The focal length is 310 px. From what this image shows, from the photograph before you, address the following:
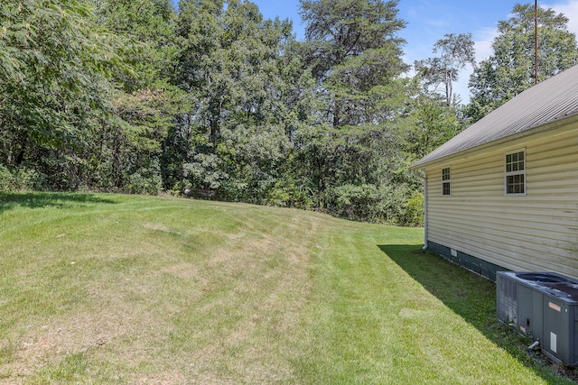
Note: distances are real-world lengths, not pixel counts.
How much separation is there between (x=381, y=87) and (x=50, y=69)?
60.8 feet

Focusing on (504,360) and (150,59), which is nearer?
(504,360)

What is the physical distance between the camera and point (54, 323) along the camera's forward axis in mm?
3535

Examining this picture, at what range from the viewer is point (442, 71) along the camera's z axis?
32656mm

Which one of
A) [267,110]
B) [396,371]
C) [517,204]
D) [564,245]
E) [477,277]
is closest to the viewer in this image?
[396,371]

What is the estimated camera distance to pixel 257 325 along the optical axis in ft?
14.1

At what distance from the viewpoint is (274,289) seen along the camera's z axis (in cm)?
586

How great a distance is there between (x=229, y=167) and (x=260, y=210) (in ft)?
24.6

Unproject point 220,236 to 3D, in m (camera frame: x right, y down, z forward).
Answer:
(-1.87, 1.21, 8.52)

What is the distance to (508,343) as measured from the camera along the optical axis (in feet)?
13.0

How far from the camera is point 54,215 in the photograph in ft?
23.3

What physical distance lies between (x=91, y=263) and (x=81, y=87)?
18.6ft

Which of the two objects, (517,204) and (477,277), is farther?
(477,277)

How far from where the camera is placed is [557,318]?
3.39 meters

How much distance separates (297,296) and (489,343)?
2951mm

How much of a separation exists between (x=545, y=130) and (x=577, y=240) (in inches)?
67.4

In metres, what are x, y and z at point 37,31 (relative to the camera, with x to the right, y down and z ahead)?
(-5.56, -3.57, 6.86)

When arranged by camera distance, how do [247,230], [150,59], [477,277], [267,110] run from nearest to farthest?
1. [477,277]
2. [247,230]
3. [150,59]
4. [267,110]

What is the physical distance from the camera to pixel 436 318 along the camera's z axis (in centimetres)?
480

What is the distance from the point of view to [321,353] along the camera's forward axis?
3674 millimetres

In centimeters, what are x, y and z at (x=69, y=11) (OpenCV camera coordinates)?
(-540, -448, 766)

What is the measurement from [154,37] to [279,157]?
12048 millimetres

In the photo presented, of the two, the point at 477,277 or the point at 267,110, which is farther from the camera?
the point at 267,110
